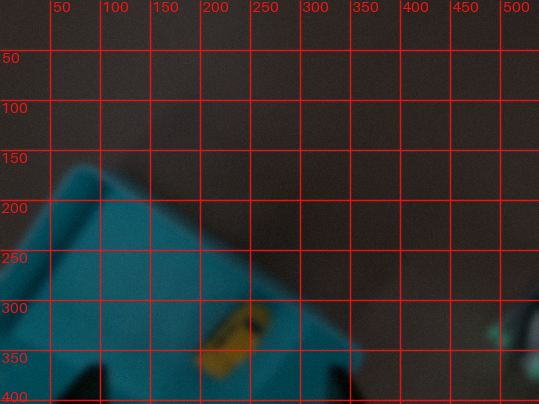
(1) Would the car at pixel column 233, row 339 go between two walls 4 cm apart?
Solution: No
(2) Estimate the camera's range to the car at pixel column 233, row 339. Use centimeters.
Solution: About 40.9 cm
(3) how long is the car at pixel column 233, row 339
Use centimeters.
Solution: About 10.5 cm
